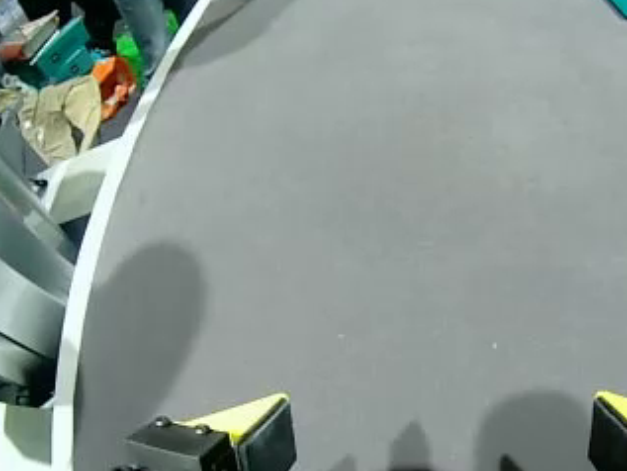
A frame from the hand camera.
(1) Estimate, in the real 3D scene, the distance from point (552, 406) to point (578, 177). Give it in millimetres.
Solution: 179
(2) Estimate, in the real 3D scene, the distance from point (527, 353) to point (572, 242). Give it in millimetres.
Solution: 89
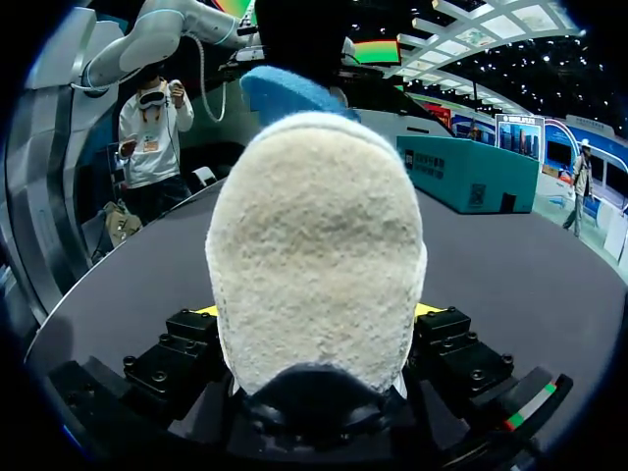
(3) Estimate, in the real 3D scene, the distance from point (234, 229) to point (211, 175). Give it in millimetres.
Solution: 2074
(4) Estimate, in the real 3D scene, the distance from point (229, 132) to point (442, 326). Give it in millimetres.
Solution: 2740
